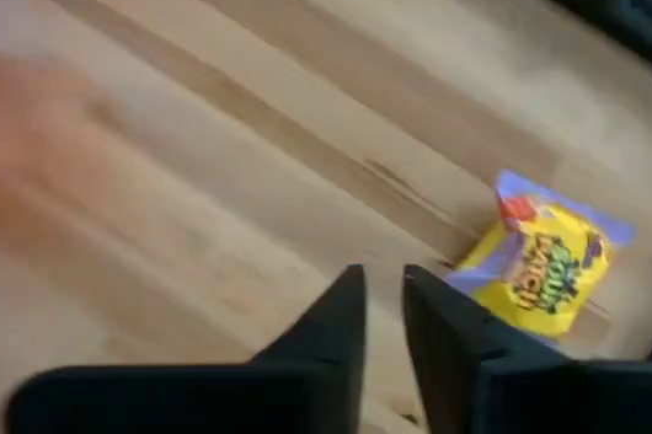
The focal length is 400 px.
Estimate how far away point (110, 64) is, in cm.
21.6
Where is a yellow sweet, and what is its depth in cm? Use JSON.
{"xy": [538, 268], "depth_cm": 19.9}
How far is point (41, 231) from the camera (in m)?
0.221
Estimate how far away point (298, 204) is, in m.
0.218
